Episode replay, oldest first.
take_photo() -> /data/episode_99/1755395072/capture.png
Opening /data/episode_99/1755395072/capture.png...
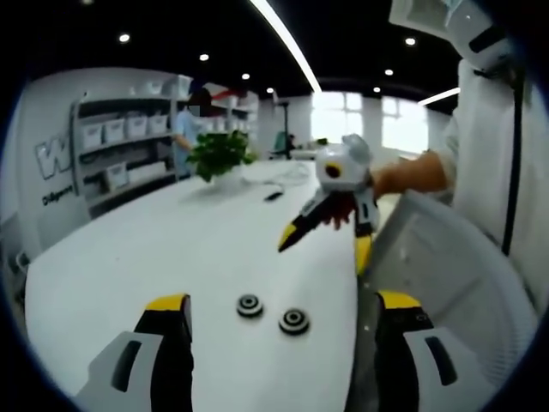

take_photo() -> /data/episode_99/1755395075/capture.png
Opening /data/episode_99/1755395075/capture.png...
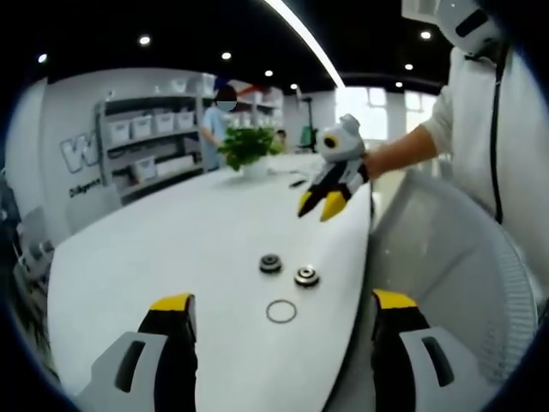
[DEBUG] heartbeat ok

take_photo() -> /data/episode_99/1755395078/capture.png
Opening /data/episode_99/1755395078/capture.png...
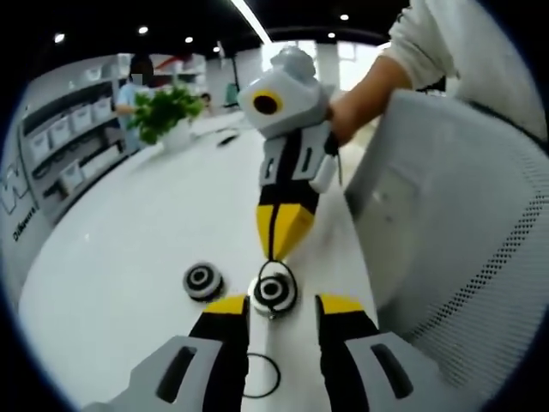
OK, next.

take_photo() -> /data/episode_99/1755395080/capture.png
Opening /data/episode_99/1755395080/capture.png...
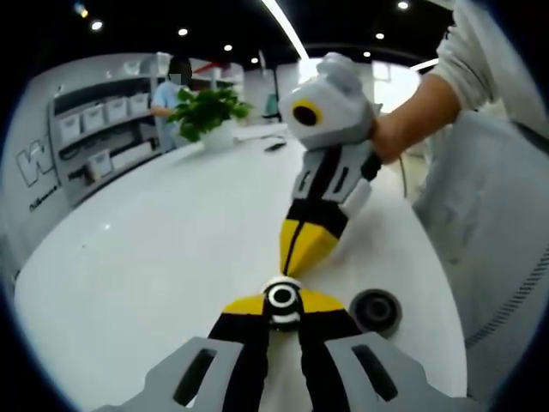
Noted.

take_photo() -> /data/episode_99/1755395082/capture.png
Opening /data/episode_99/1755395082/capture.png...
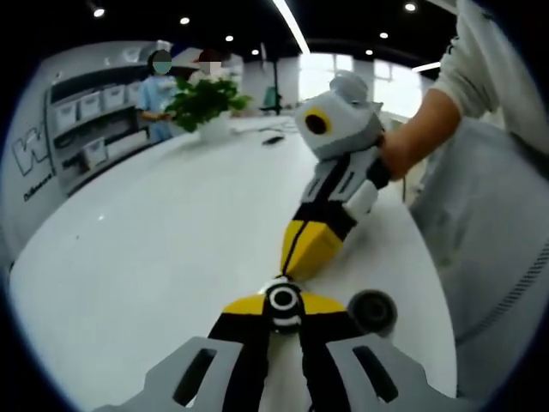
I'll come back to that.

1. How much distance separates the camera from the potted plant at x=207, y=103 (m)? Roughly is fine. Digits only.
0.6
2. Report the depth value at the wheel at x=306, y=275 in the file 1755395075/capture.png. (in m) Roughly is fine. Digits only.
0.3
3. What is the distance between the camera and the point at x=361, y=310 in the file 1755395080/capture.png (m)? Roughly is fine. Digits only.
0.1
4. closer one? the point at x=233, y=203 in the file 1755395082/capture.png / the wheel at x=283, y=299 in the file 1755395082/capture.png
wheel at x=283, y=299 in the file 1755395082/capture.png
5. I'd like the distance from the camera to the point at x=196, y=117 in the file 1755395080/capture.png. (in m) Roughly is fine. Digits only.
0.6
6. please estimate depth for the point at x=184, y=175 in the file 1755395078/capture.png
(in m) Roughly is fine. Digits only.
0.4
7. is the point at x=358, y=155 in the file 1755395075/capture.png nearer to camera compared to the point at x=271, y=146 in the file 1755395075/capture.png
yes
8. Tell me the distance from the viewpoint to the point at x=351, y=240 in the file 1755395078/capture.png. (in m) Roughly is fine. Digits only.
0.2
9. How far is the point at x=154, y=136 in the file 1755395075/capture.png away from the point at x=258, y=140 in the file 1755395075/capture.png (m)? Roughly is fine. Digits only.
1.7
